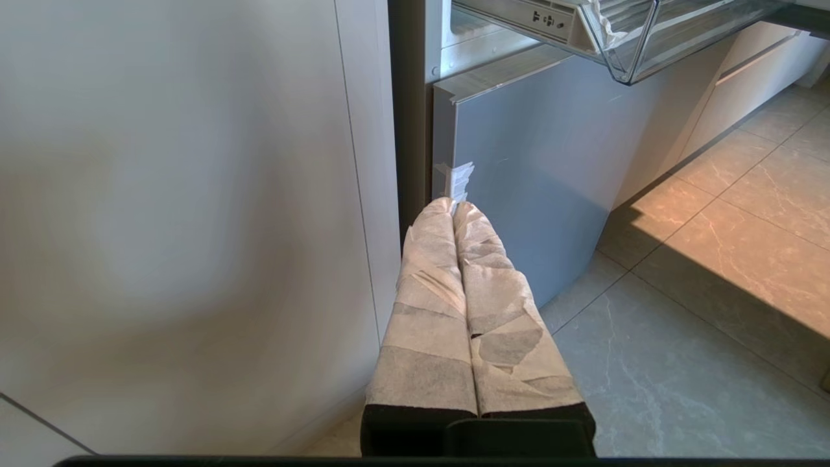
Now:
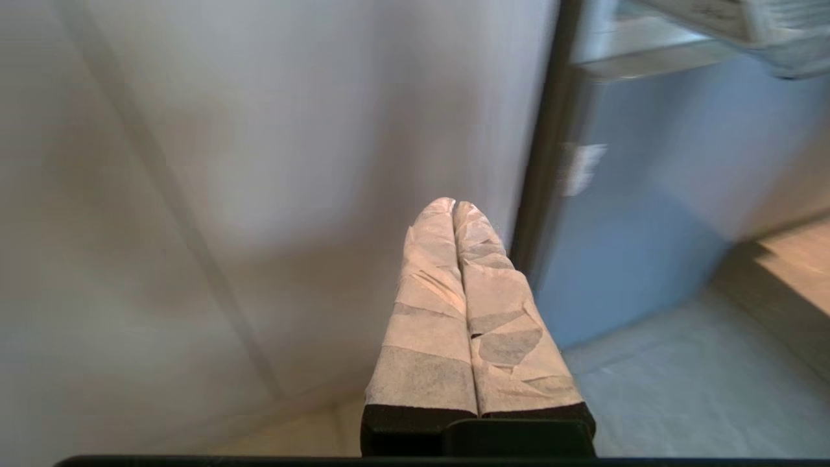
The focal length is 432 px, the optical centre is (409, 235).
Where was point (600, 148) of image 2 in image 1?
[468, 167]
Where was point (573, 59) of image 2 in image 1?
[429, 78]
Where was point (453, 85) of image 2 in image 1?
[297, 128]
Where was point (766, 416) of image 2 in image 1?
[666, 367]
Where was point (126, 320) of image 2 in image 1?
out of view
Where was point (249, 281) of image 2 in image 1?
[94, 402]
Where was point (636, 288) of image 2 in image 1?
[536, 279]
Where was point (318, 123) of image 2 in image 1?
[132, 204]
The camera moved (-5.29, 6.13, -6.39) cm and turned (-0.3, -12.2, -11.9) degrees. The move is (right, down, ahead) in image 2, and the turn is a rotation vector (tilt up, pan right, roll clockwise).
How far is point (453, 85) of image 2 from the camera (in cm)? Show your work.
Match in image 1: (297, 128)
Lens distortion: small
With the camera's turn undone = (297, 128) rotated by (0.3, 12.2, 11.9) degrees = (414, 118)
Disparity in x = 414 - 453 = -39 px
Pixels from centre = 414 - 409 = 5 px
Depth = (focal length * move right - pixels from centre * move ahead) / disparity = (432 * (-5.29) - 5 * (-6.39)) / (-39) = (-2285.28 - (-31.95)) / (-39) = -2253.33 / (-39) = 57.8 cm
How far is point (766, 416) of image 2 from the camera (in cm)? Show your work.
Match in image 1: (666, 367)
Lens distortion: small
With the camera's turn undone = (666, 367) rotated by (0.3, 12.2, 11.9) degrees = (769, 455)
Disparity in y = 455 - 416 = 39 px
Pixels from centre = 455 - 235 = 220 px
Depth = (focal length * move down - pixels from centre * move ahead) / disparity = (432 * 6.13 - 220 * (-6.39)) / 39 = (2648.16 - (-1405.8)) / 39 = 4053.96 / 39 = 103.9 cm
